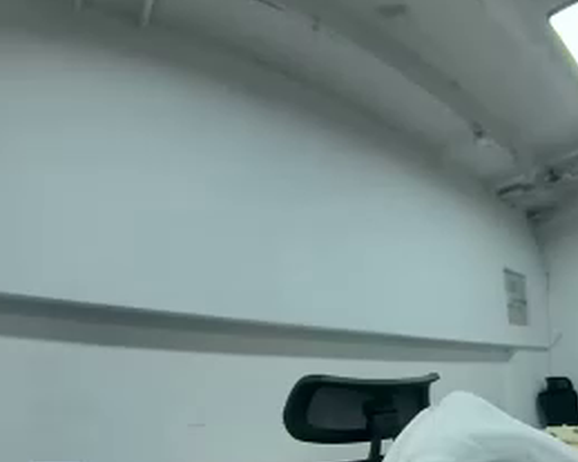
Which one is closer to the lens, the spot at (228, 378) or the spot at (358, 54), in this image?
spot at (228, 378)
Check whether the camera can see a chair. Yes or no?
yes
